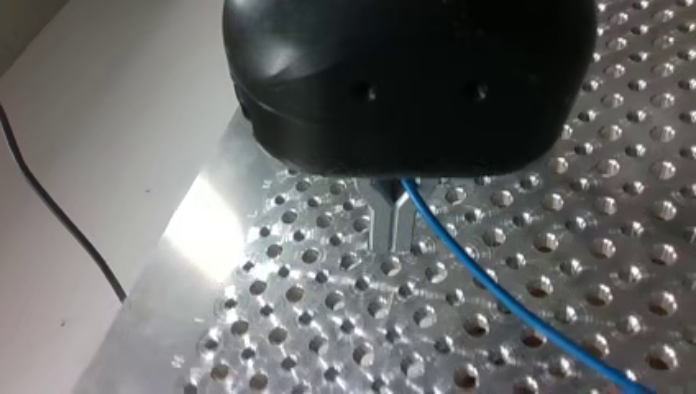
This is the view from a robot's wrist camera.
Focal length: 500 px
How much distance separates the camera from the point at (x=462, y=232)? Answer in inches. Tell me briefly.

About 8.5 inches.

How much distance separates the camera from the point at (x=73, y=158)? Answer in inches. Tell me briefly.

About 63.2 inches.

How much distance separates the camera from the point at (x=512, y=260)? Answer in inches. Tell me briefly.

About 8.0 inches.

How much distance separates the camera from the point at (x=132, y=148)? Answer in inches. Tell me briefly.

About 61.2 inches.

How much distance separates the camera from the point at (x=61, y=122)? Answer in inches. Tell me briefly.

About 69.4 inches.

How much distance separates the camera from the point at (x=334, y=255)? Answer in inches. Tell me briefly.

About 9.0 inches.

